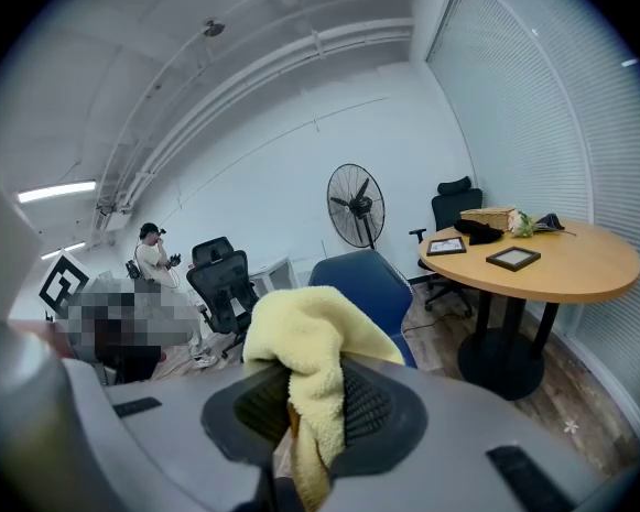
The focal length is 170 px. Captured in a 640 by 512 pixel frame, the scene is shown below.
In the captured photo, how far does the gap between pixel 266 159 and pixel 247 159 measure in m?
0.275

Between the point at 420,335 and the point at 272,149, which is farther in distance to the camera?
the point at 272,149

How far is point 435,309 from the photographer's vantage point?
122.3 cm

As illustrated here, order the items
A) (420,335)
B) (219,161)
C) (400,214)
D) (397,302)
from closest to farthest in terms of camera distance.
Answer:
(397,302) → (420,335) → (400,214) → (219,161)

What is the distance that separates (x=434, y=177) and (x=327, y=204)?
3.861 ft

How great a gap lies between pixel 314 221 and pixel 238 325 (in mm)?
1321

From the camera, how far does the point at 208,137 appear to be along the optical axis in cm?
190.1

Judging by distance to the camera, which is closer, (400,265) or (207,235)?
(400,265)

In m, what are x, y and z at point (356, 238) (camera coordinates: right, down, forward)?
(0.358, -0.175, 1.618)

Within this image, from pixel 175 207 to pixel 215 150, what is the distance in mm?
1240

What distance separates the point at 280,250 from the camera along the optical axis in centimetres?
205.3

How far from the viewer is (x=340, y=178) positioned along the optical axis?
4.934ft

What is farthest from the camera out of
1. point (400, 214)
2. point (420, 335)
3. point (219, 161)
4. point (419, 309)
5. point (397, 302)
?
point (219, 161)

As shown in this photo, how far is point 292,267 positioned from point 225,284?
1.996 ft

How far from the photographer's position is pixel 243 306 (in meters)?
1.338

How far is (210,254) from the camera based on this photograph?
44.78 inches

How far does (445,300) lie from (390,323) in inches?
43.30

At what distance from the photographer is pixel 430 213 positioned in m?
1.558

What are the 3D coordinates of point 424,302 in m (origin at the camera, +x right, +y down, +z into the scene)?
(0.996, 0.427, 1.389)

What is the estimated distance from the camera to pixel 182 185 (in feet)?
7.134

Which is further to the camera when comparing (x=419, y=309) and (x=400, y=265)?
(x=400, y=265)

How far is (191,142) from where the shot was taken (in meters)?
1.979

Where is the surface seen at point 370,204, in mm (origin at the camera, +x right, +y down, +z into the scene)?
(469, -485, 1489)
